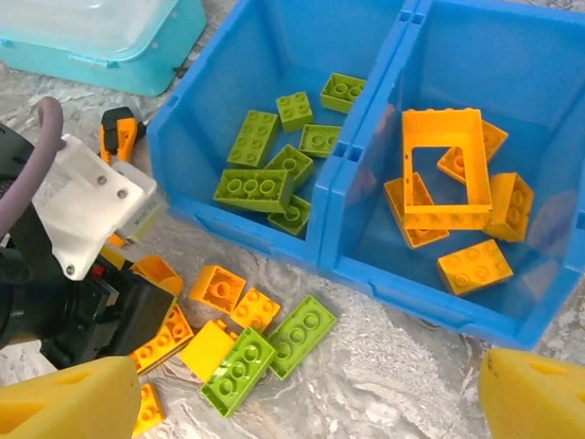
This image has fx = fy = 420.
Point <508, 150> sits 0.38m from the camera.
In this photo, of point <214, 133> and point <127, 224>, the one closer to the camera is point <127, 224>.
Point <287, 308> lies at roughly 0.35m from the camera.
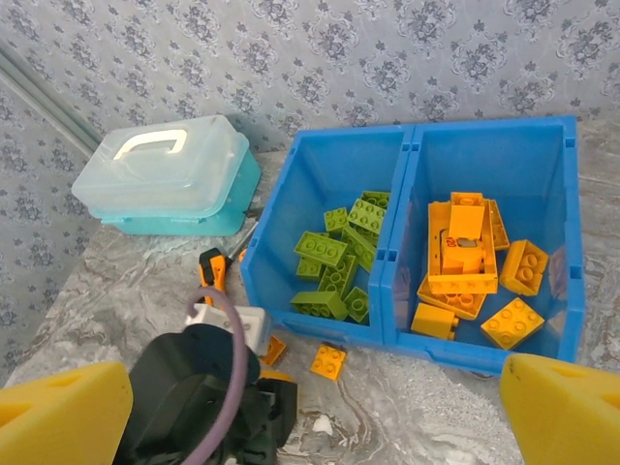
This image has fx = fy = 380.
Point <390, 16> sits 0.45m from the camera.
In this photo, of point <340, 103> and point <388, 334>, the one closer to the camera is point <388, 334>.
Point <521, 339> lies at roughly 0.36m from the camera.
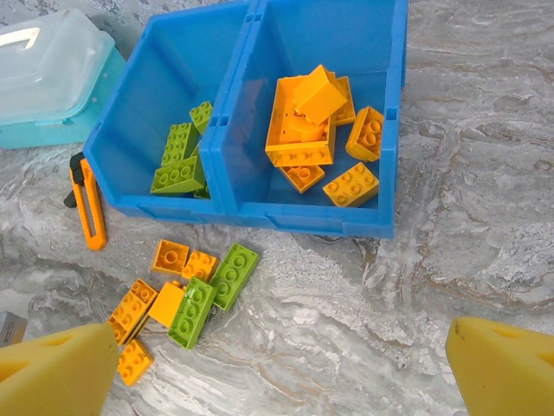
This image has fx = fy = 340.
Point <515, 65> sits 0.36m from the camera.
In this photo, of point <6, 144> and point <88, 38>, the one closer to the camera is point <88, 38>.
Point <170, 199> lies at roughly 0.35m from the camera.
